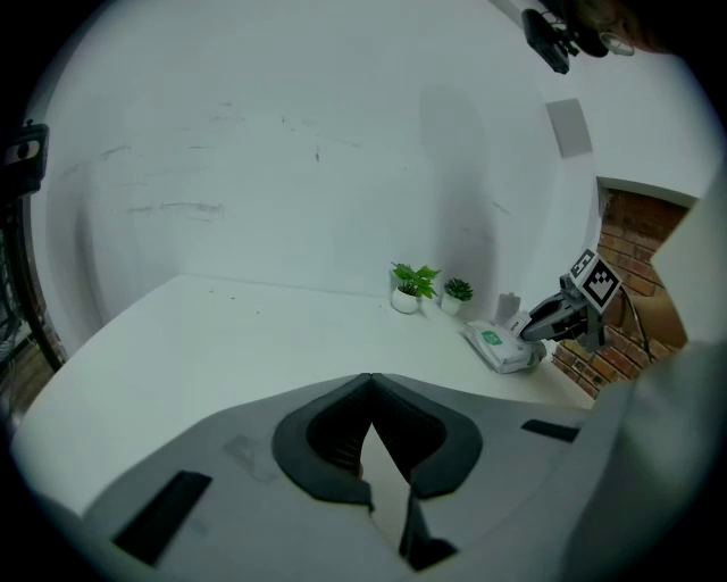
1. If you measured from the camera, would the pack at column 496, row 342 or the spot at pixel column 474, row 314 be closer?
1: the pack at column 496, row 342
2: the spot at pixel column 474, row 314
1
2. Which sits further from the lens, the spot at pixel column 252, row 313 or the spot at pixel column 231, row 356?
1: the spot at pixel column 231, row 356
2: the spot at pixel column 252, row 313
2
3. What distance is the spot at pixel column 253, row 151 from the camera at?
1: 6.7 centimeters
2: 21.6 centimeters
3: 3.7 centimeters
4: 12.0 centimeters
2
4. Is the spot at pixel column 490, row 260 nearer the camera than the spot at pixel column 257, row 382 is?
1: No
2: Yes
1
5. depth of the spot at pixel column 247, row 230
1: 43.0 centimeters
2: 26.5 centimeters
2
6. Judging from the image, how far is the spot at pixel column 257, row 382 from the pack at column 496, row 342?
1: 56.9 centimeters
2: 32.7 centimeters
2
